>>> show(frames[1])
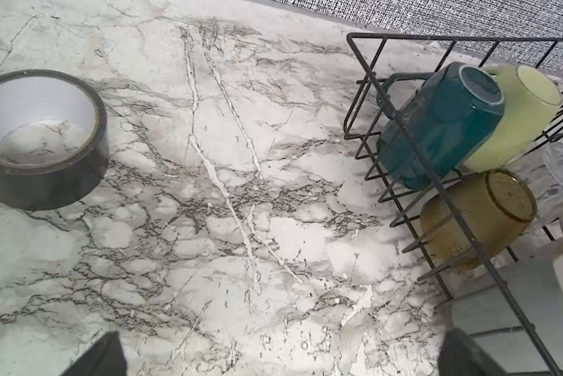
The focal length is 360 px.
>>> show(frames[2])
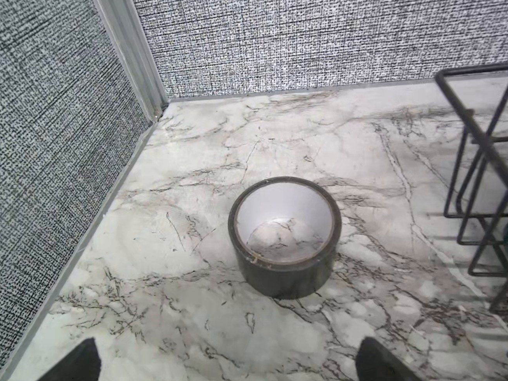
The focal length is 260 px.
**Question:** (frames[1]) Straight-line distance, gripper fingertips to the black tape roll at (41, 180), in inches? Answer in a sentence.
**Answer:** The separation between the fingertips and the black tape roll at (41, 180) measures 9.0 inches.

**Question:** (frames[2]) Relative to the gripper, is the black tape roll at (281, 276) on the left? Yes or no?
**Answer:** no

